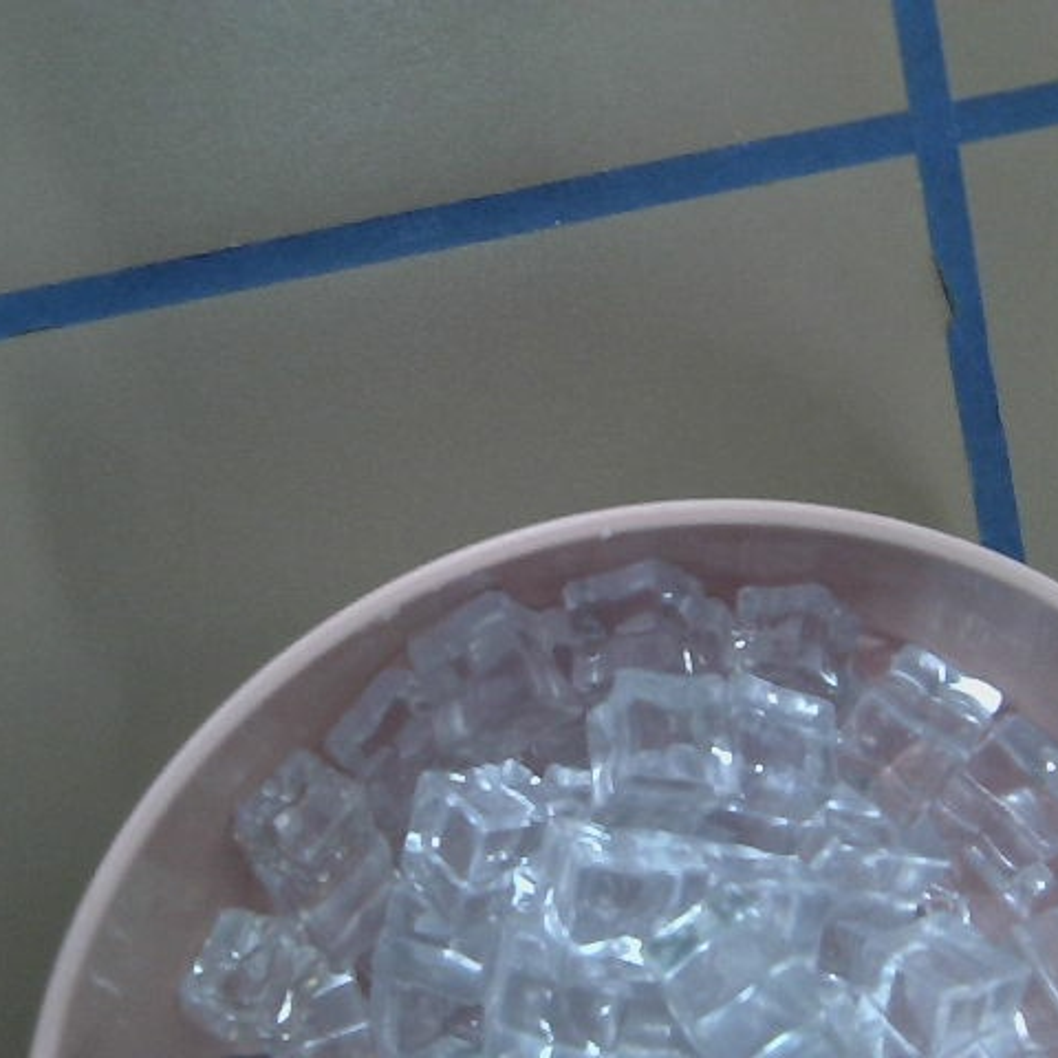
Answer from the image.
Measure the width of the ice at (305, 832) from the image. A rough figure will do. 34 millimetres.
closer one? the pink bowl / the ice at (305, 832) The pink bowl.
